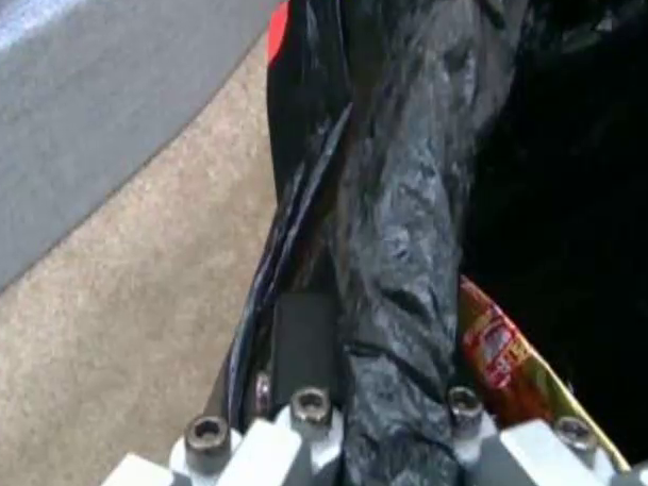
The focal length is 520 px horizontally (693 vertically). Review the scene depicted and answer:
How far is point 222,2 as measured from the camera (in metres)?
0.534

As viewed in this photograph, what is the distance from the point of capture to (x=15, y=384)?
1.376 ft

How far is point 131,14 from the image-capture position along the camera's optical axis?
1.393 ft

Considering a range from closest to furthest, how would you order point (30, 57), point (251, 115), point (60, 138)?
1. point (30, 57)
2. point (60, 138)
3. point (251, 115)

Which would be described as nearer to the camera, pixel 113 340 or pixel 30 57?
pixel 30 57

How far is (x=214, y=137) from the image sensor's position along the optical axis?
577 millimetres

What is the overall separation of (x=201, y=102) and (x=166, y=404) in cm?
26.2

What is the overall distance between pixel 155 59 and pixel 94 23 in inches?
3.25

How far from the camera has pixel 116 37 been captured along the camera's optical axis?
1.378 feet

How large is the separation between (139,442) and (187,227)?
171 mm

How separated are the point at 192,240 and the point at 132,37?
152 mm

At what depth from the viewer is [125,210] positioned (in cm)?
51.4

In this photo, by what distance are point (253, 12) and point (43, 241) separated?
0.982ft

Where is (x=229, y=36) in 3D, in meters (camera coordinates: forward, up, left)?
(0.573, 0.169, 0.105)

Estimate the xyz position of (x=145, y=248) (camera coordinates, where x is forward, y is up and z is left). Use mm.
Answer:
(500, -4, 175)

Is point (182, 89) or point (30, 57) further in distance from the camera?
point (182, 89)

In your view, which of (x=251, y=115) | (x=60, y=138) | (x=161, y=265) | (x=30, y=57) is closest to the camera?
(x=30, y=57)

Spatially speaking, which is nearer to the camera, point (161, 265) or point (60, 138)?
point (60, 138)

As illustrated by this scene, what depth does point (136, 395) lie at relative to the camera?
43.6cm

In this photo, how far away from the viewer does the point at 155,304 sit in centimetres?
47.6

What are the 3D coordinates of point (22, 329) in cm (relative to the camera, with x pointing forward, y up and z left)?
(44.2, -5.7, 26.5)

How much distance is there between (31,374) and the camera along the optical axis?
42.6cm
